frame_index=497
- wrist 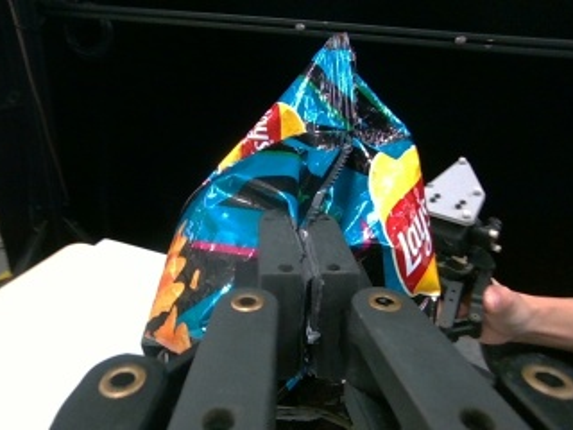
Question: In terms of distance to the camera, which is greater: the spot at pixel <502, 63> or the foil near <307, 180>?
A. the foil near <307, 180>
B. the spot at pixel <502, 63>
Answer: B. the spot at pixel <502, 63>

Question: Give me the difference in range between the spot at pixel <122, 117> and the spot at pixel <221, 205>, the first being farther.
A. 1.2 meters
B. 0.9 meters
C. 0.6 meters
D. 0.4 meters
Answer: A. 1.2 meters

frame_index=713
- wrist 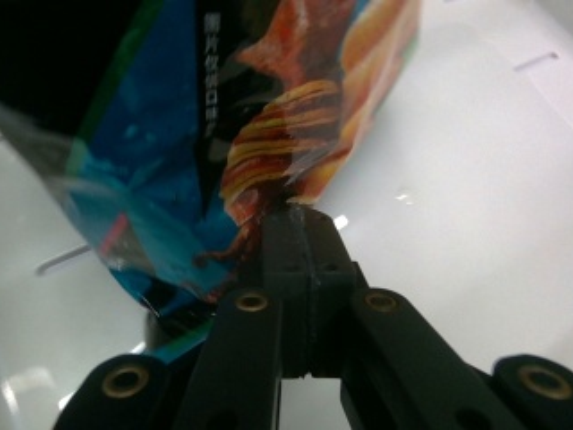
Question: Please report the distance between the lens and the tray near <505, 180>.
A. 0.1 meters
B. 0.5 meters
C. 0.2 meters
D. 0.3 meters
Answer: C. 0.2 meters

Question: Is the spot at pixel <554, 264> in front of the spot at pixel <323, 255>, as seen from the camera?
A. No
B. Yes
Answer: A. No

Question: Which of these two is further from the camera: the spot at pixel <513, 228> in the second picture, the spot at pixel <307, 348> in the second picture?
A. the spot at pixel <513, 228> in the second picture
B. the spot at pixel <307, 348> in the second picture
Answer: A. the spot at pixel <513, 228> in the second picture

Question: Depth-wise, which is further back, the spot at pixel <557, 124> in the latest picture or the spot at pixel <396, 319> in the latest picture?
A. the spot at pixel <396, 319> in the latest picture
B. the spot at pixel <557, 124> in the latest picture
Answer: B. the spot at pixel <557, 124> in the latest picture

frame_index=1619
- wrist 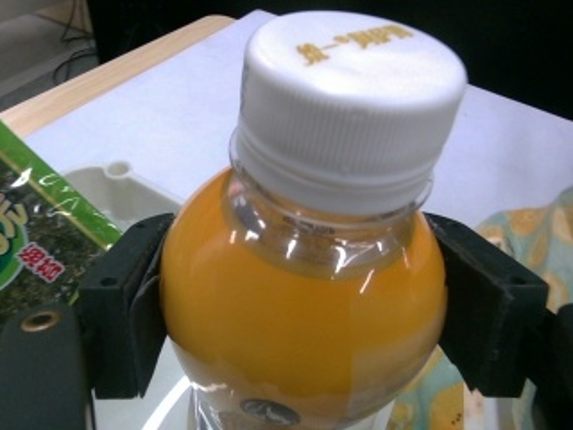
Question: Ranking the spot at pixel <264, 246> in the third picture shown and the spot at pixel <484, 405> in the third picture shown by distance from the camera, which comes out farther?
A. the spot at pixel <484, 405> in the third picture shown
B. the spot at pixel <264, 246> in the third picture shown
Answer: A. the spot at pixel <484, 405> in the third picture shown

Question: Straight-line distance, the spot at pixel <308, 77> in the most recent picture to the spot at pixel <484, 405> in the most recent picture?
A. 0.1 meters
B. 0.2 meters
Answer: B. 0.2 meters

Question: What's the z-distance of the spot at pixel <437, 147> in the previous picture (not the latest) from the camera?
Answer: 0.2 meters

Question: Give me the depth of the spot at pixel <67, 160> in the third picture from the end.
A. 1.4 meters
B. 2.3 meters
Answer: A. 1.4 meters

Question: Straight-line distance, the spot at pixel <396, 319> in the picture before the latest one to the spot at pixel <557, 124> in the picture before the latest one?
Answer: 0.2 meters

